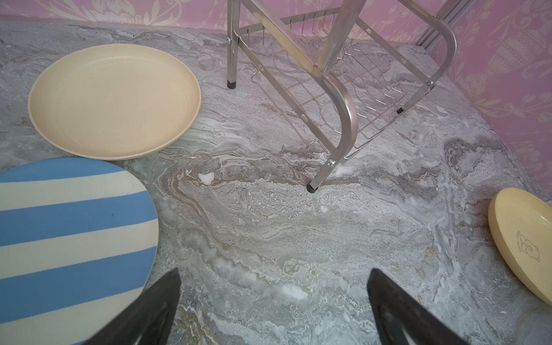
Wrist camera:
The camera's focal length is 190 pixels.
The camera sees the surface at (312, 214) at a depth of 28.7 centimeters.
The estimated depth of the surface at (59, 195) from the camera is 22.0 centimeters.
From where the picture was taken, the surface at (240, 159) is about 30.0 centimeters away.
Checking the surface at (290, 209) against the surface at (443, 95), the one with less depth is the surface at (290, 209).
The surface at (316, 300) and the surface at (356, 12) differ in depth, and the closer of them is the surface at (356, 12).
